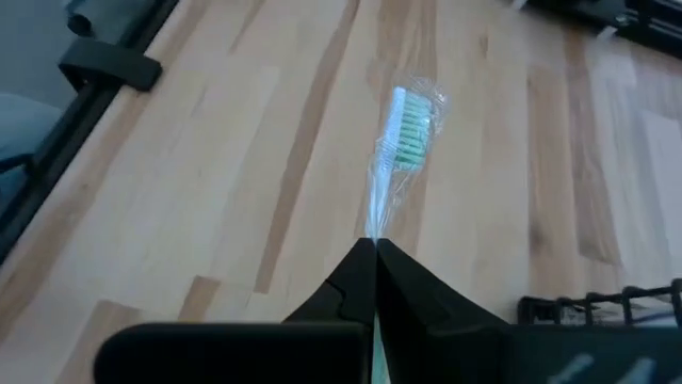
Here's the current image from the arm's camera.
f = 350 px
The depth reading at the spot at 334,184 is 0.246 m.
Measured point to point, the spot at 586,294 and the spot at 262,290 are 0.230 m apart.
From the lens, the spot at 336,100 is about 0.275 m away.
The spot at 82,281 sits 0.191 m from the camera.
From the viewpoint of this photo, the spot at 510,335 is 0.034 m away.
